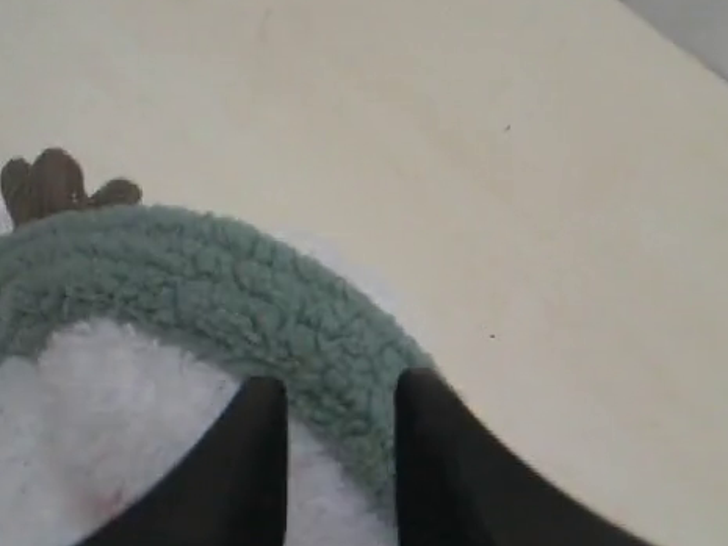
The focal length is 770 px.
Query: If I'm looking through this camera, how far away is the point at [151, 107], in cm?
Result: 37.6 centimeters
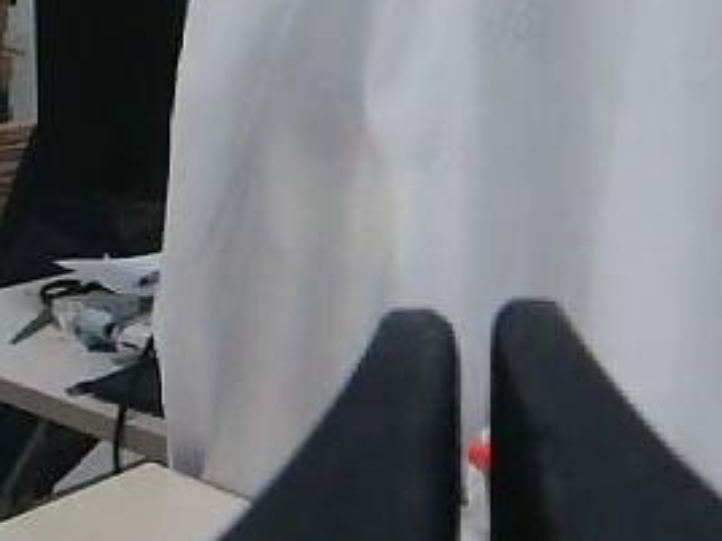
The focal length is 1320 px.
Query: If I'm looking through this camera, how far away is the point at [262, 216], in cm?
Result: 101.9 centimeters
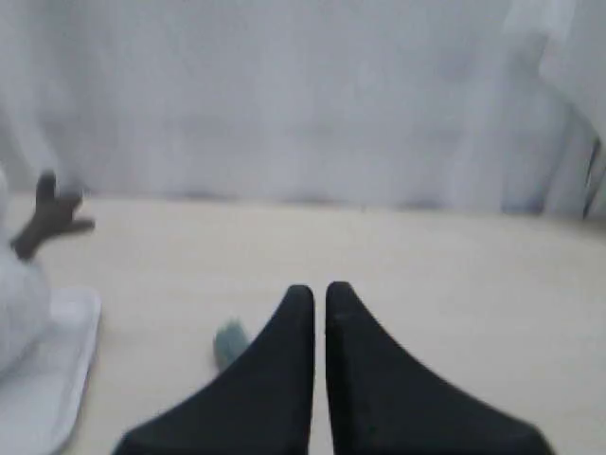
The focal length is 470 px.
Query: If I'm looking through this camera, how far away is the point at [73, 255], in cm?
Result: 57.2 centimeters
